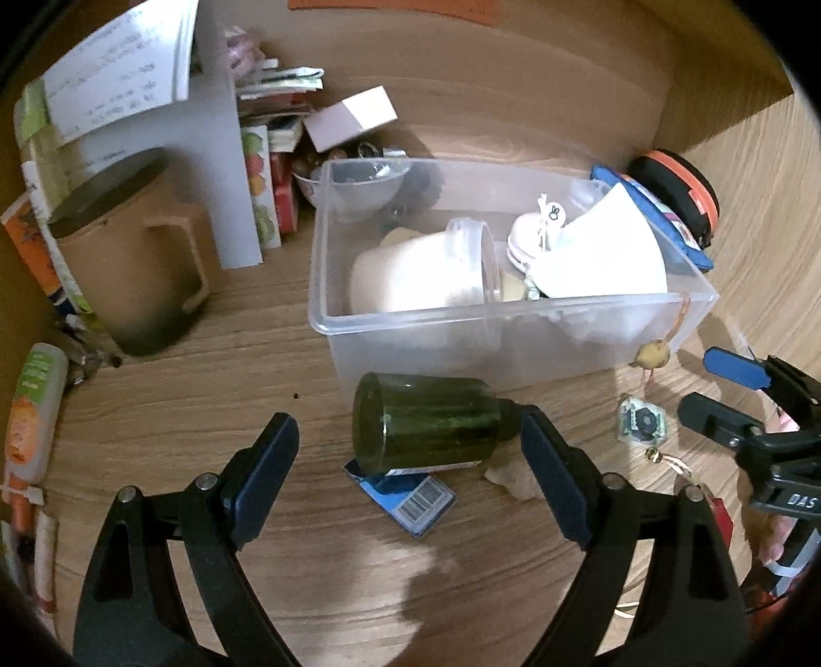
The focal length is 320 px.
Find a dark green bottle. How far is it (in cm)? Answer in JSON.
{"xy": [411, 422], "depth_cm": 10.8}
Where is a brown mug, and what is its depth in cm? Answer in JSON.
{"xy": [167, 278], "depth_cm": 14.2}
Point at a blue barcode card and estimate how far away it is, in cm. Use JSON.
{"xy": [417, 498], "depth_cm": 12.4}
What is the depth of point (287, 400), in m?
0.157
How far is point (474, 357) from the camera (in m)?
0.136
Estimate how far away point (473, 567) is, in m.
0.109
